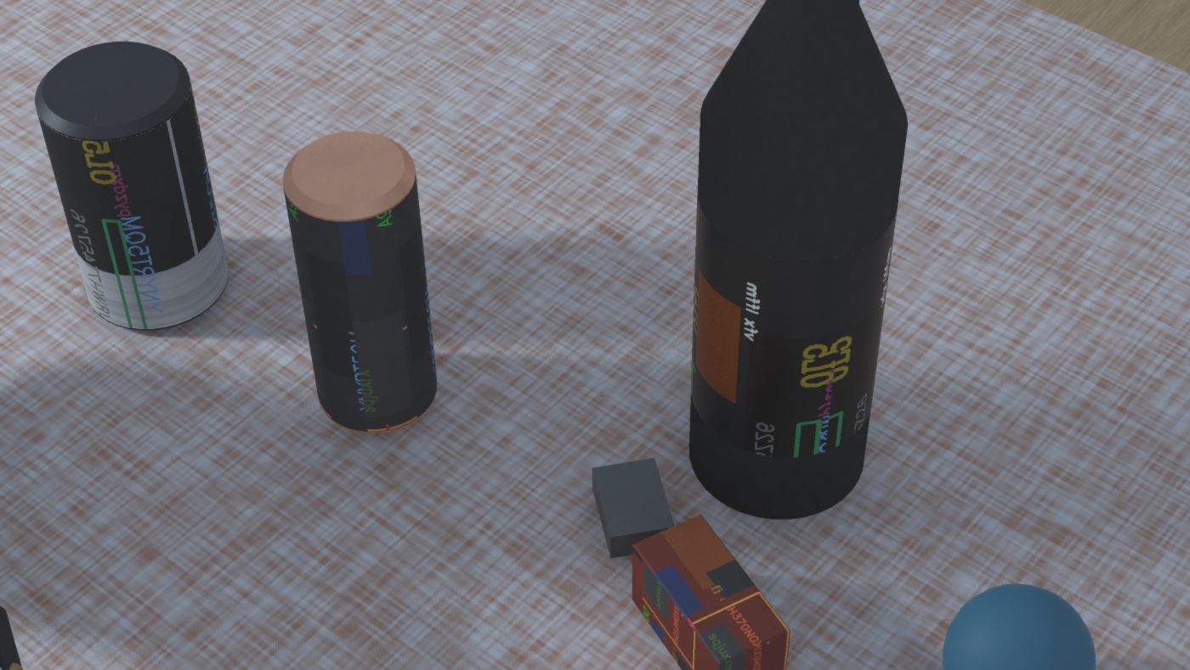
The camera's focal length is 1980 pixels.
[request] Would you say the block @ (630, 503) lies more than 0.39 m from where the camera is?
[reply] Yes
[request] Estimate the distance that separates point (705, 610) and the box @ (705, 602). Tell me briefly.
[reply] Estimated: 0.004 m.
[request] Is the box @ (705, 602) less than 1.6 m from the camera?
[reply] Yes
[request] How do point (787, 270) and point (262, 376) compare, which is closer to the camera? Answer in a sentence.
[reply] Point (787, 270) is the nearer one.
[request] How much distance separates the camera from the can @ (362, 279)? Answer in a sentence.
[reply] The camera is 0.798 m from the can @ (362, 279).
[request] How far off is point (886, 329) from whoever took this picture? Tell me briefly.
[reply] 0.911 m.
